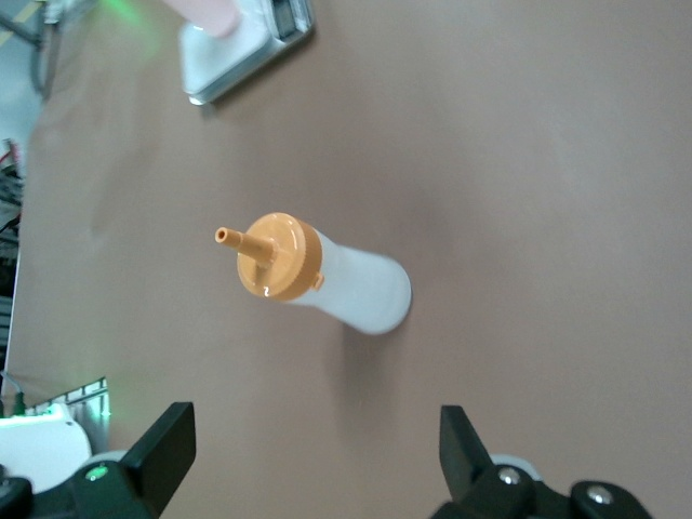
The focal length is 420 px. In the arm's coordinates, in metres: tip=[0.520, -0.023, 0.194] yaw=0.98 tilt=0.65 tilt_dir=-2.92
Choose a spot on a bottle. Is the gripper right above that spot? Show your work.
Bottle: pixel (289, 264)
Spot straight below the gripper: (455, 402)
Gap right in the image: about -0.045 m
Gap up in the image: about 0.078 m
Image right, in the arm's axes = (cos(yaw), sin(yaw)) = (cos(0.98), sin(0.98)) = (0.557, 0.830)
Image up, in the arm's axes = (-sin(yaw), cos(yaw)) = (-0.830, 0.557)
Move = gap right * image right + gap up * image up = -0.045 * (0.557, 0.830) + 0.078 * (-0.830, 0.557) = (-0.090, 0.006) m
New position = tip + move = (0.520, -0.023) + (-0.090, 0.006) = (0.430, -0.017) m
Length of the move = sqrt((-0.090)^2 + 0.006^2) = 0.090 m
Lined up (within 0.02 m)? 0.090 >= 0.02, so no
